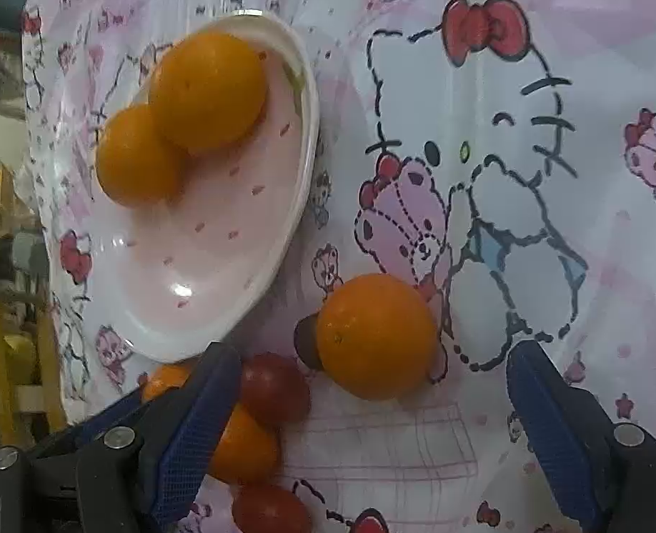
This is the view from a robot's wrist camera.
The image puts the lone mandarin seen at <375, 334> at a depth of 136 mm.
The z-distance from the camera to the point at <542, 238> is 127 mm.
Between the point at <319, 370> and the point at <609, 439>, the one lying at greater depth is the point at <319, 370>.
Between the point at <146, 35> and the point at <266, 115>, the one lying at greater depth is the point at <146, 35>.
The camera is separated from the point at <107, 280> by 264 mm.
